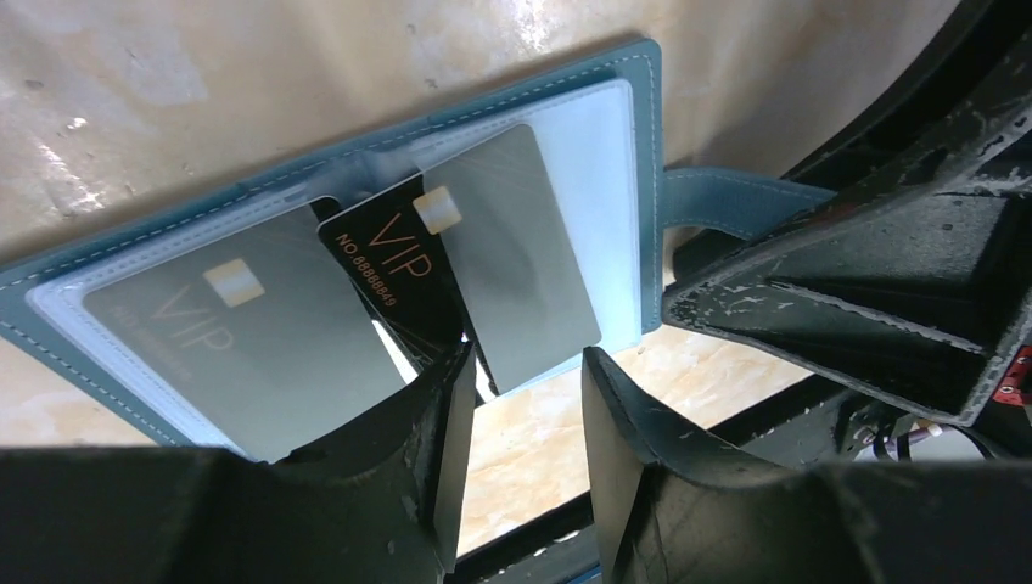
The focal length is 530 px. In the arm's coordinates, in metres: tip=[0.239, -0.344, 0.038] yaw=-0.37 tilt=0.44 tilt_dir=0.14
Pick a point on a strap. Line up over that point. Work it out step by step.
Strap: at (733, 201)
Spot straight below the gripper: (510, 335)
Gap right in the image: about 0.067 m
Gap up in the image: about 0.035 m
Image right, in the arm's axes = (cos(yaw), sin(yaw)) = (cos(-0.37), sin(-0.37)) = (0.932, -0.362)
Image up, in the arm's axes = (-sin(yaw), cos(yaw)) = (0.362, 0.932)
Move = gap right * image right + gap up * image up = 0.067 * (0.932, -0.362) + 0.035 * (0.362, 0.932) = (0.075, 0.008) m
Goal = tip + move = (0.239, -0.344) + (0.075, 0.008) = (0.314, -0.336) m
Length of the move = sqrt(0.075^2 + 0.008^2) = 0.075 m
Lined up to begin with (within 0.02 m)? 0.075 >= 0.02, so no
